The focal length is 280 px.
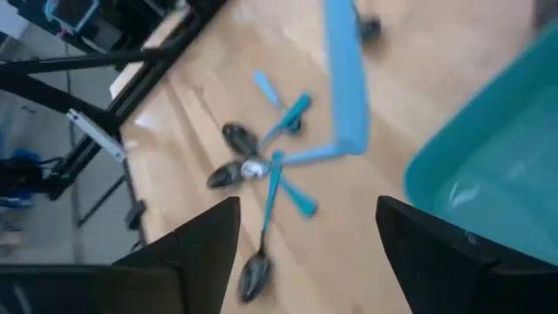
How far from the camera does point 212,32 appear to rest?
613 mm

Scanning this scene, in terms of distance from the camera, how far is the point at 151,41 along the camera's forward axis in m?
0.740

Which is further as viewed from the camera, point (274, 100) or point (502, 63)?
point (274, 100)

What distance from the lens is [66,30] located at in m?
2.158

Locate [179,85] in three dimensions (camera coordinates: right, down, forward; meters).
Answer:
(-0.220, -0.159, 0.613)

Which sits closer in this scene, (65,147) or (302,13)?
(302,13)

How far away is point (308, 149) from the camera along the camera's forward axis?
1.267 feet

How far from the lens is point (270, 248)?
0.367m

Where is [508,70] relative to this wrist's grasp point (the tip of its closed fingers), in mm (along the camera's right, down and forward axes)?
(170, -89, 112)

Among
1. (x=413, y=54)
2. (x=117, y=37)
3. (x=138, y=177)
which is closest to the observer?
(x=413, y=54)

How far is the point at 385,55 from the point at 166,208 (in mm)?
428

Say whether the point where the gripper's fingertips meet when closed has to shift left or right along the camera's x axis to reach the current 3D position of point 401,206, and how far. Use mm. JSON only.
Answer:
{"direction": "right", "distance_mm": 30}

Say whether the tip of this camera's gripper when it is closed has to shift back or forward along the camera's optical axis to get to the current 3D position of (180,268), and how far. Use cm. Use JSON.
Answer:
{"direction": "back", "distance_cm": 5.1}

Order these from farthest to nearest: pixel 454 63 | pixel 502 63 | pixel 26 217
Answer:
1. pixel 26 217
2. pixel 454 63
3. pixel 502 63

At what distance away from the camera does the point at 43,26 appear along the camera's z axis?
207.3 centimetres

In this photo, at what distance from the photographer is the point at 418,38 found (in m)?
0.355

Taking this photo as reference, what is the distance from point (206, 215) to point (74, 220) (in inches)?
112.66

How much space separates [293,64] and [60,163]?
2.190 feet

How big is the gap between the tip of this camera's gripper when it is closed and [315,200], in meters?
0.252

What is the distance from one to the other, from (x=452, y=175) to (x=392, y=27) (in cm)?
21.9

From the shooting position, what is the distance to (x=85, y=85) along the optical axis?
304.7 cm

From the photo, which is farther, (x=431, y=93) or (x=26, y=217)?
(x=26, y=217)

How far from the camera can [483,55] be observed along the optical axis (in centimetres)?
30.8

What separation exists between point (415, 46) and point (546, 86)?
142 millimetres

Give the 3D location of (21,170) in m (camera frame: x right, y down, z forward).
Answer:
(-0.598, 0.026, 0.645)

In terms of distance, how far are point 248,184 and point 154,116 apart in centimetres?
33.5

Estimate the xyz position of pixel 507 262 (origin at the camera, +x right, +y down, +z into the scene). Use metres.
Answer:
(0.048, 0.022, 0.059)
